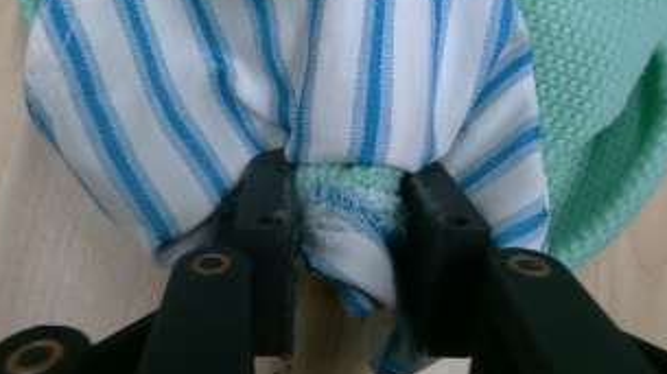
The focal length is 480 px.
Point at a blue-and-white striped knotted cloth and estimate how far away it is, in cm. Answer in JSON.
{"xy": [259, 22], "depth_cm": 8.3}
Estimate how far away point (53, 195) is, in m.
0.112
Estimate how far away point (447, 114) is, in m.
0.082
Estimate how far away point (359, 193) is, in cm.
8.3
